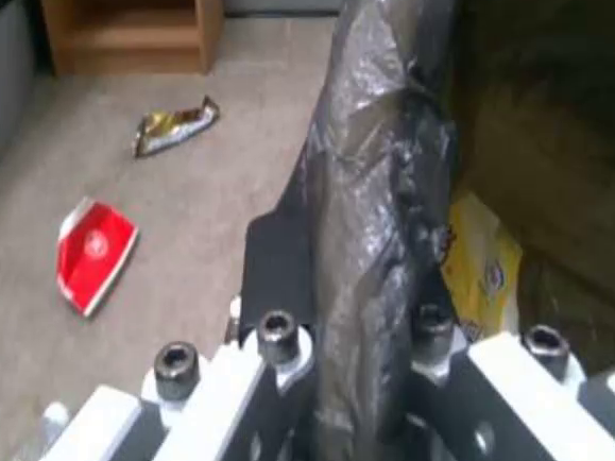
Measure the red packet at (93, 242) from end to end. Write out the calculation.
True span ≈ 14.3 cm
Opposite edges: (63, 295), (113, 209)
Span in pixels = √((113 − 63)² + (295 − 209)²) = 99 px
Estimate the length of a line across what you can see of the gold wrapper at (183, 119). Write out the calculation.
True span ≈ 18.9 cm
Opposite edges: (135, 140), (218, 106)
Span in pixels = √((218 − 135)² + (140 − 106)²) = 90 px
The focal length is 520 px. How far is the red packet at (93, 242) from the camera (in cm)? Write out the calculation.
Distance from the camera = focal length × true span / span in pixels = 520 × 14.3 / 99 = 75.1 cm
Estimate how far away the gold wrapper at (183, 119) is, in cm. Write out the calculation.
Distance from the camera = focal length × true span / span in pixels = 520 × 18.9 / 90 = 109.2 cm
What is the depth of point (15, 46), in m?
1.128
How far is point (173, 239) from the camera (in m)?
0.858
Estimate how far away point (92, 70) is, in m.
1.305
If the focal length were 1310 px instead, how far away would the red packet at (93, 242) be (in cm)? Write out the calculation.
Distance from the camera = focal length × true span / span in pixels = 1310 × 14.3 / 99 = 189.2 cm
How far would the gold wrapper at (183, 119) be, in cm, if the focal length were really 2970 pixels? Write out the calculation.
Distance from the camera = focal length × true span / span in pixels = 2970 × 18.9 / 90 = 623.7 cm
